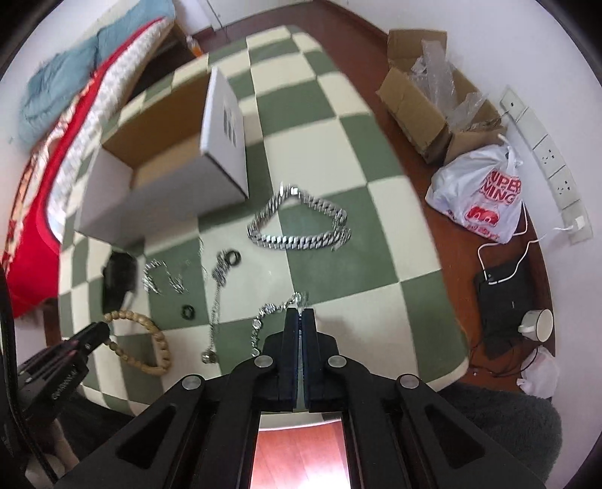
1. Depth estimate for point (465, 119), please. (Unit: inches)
The camera is 17.8 inches from point (465, 119).
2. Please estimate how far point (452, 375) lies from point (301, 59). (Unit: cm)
They're about 38.6 centimetres apart.
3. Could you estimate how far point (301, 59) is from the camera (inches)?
Approximately 9.0 inches.
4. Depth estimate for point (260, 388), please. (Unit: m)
That's 0.070 metres.
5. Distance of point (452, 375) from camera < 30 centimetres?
Yes.
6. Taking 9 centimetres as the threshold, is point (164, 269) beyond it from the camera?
Yes.
